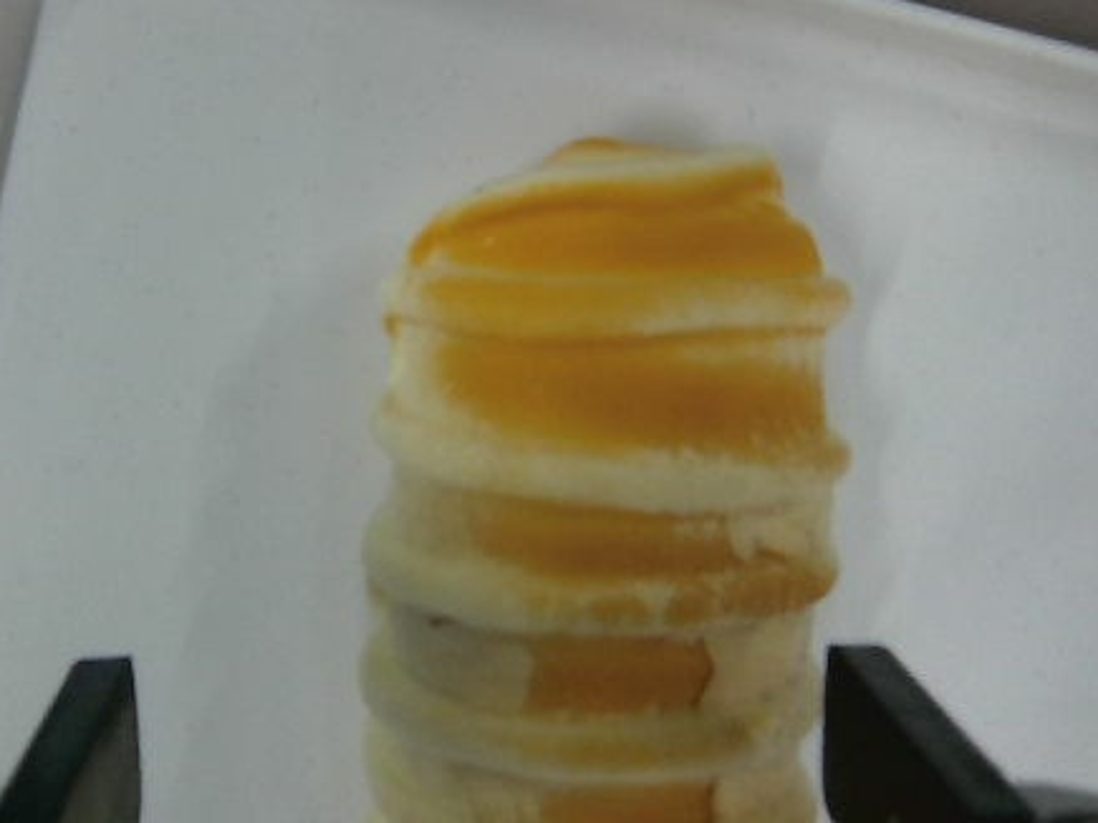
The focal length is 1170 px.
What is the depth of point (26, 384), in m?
0.186
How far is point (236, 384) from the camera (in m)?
0.187
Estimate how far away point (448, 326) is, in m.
0.155
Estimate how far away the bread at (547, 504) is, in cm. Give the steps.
Actual span ~ 6.0 cm
Opposite edges: (387, 495), (831, 521)
Span in pixels = sqrt((831 - 387)**2 + (521 - 495)**2) = 445 px
Distance from the camera = focal length * actual span / span in pixels = 1170 * 6.0 / 445 = 15.8 cm
